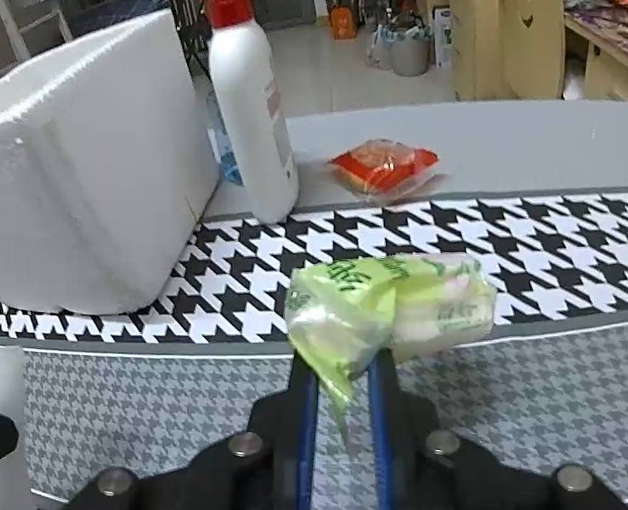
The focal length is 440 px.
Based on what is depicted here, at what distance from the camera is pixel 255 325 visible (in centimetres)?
26.2

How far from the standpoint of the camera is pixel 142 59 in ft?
0.833

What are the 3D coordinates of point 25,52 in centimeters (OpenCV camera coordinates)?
(-118.9, -80.9, 134.2)

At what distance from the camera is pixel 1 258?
0.836 ft

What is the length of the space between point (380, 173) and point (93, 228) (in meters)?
0.203

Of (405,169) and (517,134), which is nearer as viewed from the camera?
(405,169)

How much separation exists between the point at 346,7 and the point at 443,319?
363.1 cm

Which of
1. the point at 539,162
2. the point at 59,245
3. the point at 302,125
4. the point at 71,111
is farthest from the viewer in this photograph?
the point at 302,125

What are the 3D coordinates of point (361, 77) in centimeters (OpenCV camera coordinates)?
(27.0, -103.8, 238.8)

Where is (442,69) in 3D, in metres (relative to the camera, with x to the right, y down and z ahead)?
(0.747, -1.094, 2.322)

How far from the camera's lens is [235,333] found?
0.259m

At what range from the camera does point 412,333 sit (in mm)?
122

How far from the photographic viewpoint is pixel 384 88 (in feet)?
7.353

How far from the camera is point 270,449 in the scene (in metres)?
0.081

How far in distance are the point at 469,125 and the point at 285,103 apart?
2.033 m

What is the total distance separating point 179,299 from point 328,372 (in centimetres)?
20.3

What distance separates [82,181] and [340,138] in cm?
25.6

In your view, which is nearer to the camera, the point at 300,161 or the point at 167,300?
the point at 167,300

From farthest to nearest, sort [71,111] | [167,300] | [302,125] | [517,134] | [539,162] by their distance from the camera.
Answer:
1. [302,125]
2. [517,134]
3. [539,162]
4. [167,300]
5. [71,111]

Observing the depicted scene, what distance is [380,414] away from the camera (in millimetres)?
92

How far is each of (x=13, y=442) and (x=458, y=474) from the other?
185 mm

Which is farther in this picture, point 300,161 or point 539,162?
point 300,161

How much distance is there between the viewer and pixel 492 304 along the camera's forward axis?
132 mm
